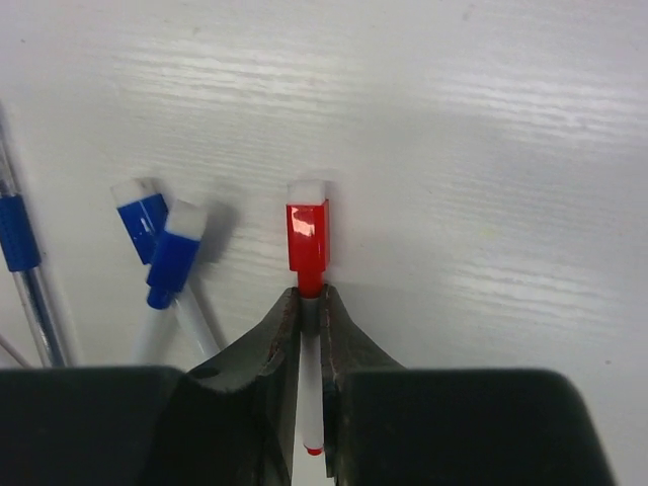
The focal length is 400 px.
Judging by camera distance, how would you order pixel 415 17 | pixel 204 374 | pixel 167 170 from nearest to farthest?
pixel 204 374 → pixel 415 17 → pixel 167 170

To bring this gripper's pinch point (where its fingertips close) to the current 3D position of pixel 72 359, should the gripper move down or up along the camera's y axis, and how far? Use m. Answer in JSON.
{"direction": "down", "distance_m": 0.032}

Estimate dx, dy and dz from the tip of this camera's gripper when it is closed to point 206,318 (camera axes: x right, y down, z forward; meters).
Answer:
(-0.043, 0.010, 0.012)

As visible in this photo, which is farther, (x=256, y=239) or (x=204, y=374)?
(x=256, y=239)

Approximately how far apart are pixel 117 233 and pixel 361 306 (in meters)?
0.099

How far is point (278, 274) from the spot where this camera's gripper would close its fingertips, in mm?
15

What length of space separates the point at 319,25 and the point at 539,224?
9.8 cm

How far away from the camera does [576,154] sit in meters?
0.127

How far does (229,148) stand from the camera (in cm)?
14.1

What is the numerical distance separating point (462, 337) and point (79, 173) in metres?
0.158

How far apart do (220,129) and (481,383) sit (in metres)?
0.129

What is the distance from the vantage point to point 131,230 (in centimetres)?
14.3

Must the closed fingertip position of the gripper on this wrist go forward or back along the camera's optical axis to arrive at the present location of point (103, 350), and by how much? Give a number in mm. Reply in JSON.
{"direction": "forward", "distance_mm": 23}

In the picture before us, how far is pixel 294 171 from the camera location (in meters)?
0.141

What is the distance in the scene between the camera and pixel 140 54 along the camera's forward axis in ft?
0.447

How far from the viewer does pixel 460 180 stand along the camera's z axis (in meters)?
0.134

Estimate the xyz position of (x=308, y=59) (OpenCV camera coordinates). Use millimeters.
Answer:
(-6, -61, 130)

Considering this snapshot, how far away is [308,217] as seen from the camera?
0.432ft

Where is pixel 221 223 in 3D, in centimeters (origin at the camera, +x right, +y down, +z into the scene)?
(-3.9, -0.8, 14.9)

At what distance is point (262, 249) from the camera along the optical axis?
15.0 cm

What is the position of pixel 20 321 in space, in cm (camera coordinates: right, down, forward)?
(-13.4, 3.3, 17.4)

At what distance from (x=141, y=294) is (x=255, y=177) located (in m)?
0.069

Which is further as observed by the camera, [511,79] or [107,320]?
[107,320]

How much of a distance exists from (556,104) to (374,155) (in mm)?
59

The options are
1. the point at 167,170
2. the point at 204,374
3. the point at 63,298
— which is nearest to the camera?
the point at 204,374

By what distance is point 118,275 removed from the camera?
16.1 centimetres

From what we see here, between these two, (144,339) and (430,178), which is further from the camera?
(144,339)
